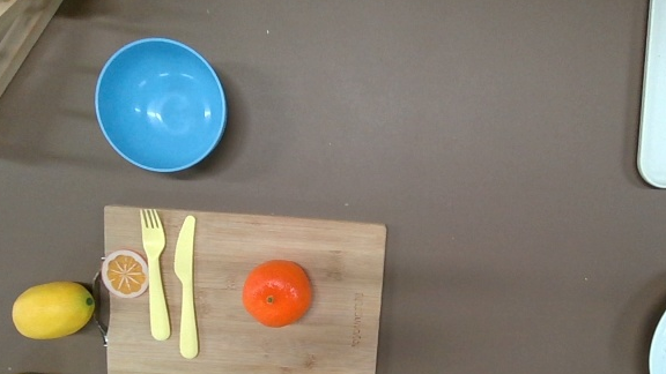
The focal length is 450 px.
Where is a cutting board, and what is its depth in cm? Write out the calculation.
Pixel: (316, 363)
Endpoints: (110, 300), (378, 319)
Span in the image = sqrt((378 - 110)**2 + (319 - 300)**2) = 269 px
True span ~ 32.6 cm
Distance = focal length * true span / span in the image = 450 * 32.6 / 269 = 54.5 cm
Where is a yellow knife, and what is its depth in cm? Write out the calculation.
Pixel: (185, 242)
Endpoints: (184, 221), (188, 358)
Span in the image = sqrt((188 - 184)**2 + (358 - 221)**2) = 137 px
True span ~ 16.9 cm
Distance = focal length * true span / span in the image = 450 * 16.9 / 137 = 55.5 cm
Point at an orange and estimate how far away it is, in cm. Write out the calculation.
Pixel: (278, 293)
Endpoints: (243, 293), (311, 293)
Span in the image = 311 - 243 = 68 px
True span ~ 7.4 cm
Distance = focal length * true span / span in the image = 450 * 7.4 / 68 = 49.0 cm
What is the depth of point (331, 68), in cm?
51.3
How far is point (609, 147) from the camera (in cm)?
53.0
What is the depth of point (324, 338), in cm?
54.9
